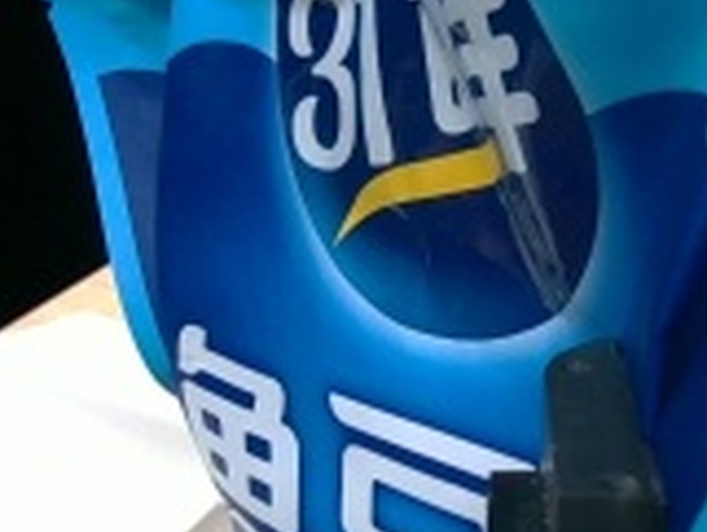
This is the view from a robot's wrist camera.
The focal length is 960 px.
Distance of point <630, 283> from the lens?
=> 9.4 cm from the camera.
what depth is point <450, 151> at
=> 12.1 cm.
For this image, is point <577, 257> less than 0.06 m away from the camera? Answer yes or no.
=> no
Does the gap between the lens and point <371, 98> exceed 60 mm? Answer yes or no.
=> yes
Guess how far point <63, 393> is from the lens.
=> Looks like 42.9 cm.
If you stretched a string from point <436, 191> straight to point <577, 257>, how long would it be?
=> They're about 2.8 cm apart.
